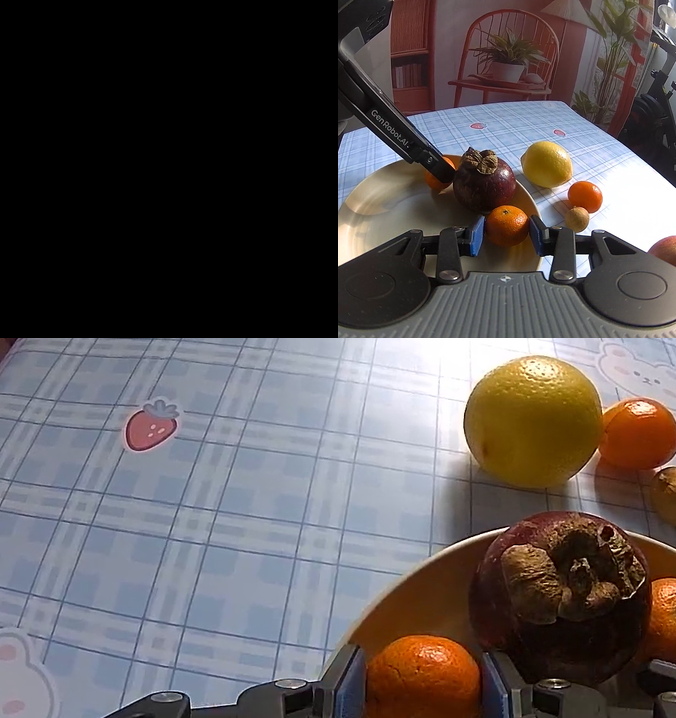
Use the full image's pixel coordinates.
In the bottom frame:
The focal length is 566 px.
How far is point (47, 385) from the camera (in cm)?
23.3
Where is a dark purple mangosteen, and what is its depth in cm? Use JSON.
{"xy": [560, 611], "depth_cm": 15.2}
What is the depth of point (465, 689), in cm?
14.3
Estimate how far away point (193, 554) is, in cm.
20.0
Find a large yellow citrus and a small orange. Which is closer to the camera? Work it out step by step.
Large yellow citrus: at (534, 422), depth: about 20.7 cm
Small orange: at (425, 678), depth: about 14.1 cm
Comparison: 14.1 < 20.7
Closer: small orange
